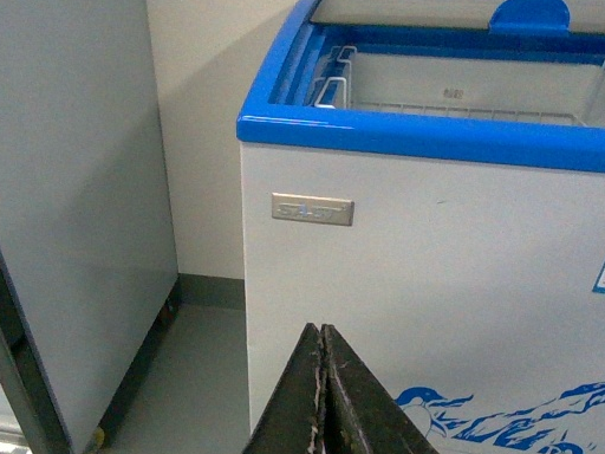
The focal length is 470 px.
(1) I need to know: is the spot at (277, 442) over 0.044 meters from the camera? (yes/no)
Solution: yes
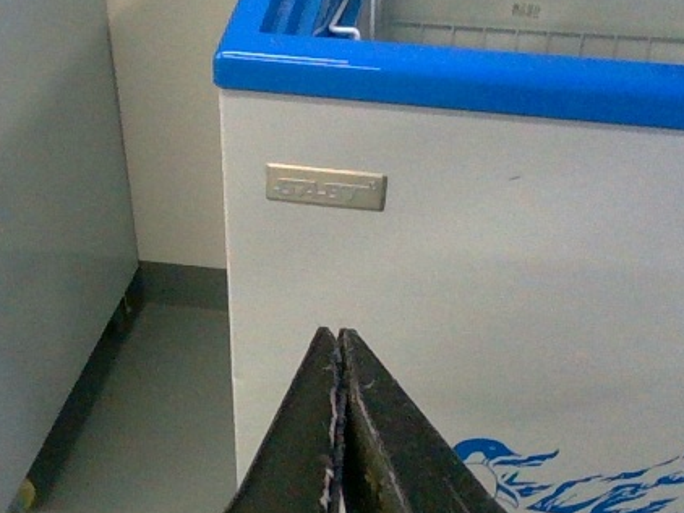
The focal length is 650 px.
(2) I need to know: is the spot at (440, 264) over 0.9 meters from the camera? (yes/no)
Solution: no
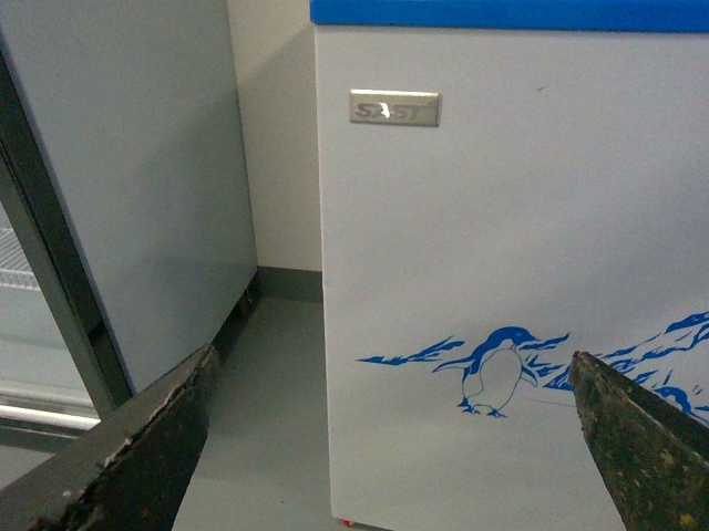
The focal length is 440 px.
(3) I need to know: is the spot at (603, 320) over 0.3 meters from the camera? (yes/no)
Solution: yes
